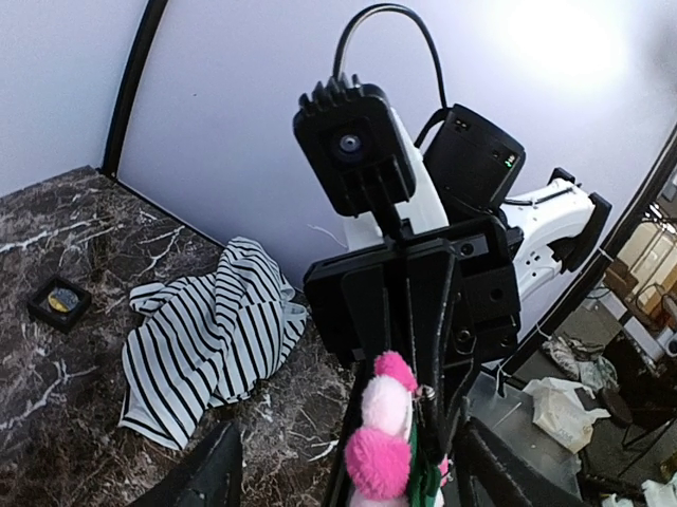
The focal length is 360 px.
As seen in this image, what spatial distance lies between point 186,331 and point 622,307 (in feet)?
2.45

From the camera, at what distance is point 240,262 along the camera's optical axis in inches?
23.19

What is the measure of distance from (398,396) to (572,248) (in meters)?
0.44

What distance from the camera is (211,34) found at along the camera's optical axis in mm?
583

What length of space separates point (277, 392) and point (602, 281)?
62.8 cm

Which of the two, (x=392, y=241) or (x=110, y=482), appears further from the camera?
(x=110, y=482)

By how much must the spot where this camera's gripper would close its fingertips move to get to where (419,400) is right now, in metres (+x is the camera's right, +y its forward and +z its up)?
(0.022, 0.006, 0.010)

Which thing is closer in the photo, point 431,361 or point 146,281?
point 431,361

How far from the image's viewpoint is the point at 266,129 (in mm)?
634

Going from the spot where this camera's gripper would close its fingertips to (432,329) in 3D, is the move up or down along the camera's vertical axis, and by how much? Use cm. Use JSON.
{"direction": "up", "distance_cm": 2.7}

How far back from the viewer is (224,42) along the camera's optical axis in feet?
1.92

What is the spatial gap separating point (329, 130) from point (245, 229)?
0.62 metres

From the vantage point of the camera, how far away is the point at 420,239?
0.553 ft

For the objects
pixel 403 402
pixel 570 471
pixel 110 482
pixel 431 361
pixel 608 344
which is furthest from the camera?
pixel 608 344

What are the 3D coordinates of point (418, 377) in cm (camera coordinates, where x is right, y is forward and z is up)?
(2.7, 10.8, -4.0)

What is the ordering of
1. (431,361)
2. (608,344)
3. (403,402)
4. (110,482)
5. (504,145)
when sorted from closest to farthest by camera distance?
(403,402) < (431,361) < (504,145) < (110,482) < (608,344)

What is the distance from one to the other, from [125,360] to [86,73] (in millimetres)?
542

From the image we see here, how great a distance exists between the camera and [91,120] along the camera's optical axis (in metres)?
0.61

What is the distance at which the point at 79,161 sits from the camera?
0.64 m

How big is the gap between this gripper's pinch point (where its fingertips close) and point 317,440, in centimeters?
38.7

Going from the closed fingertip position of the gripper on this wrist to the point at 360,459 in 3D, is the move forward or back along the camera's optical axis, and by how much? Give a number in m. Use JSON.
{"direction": "back", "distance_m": 0.022}

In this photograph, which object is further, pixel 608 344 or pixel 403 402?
pixel 608 344

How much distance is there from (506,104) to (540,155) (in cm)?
10.6

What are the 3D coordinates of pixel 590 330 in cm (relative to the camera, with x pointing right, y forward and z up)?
(306.4, 352.7, -94.4)

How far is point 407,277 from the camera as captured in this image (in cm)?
14.4

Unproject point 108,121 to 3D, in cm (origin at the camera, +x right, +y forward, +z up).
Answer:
(-50.3, 66.3, 28.7)

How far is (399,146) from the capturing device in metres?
0.13
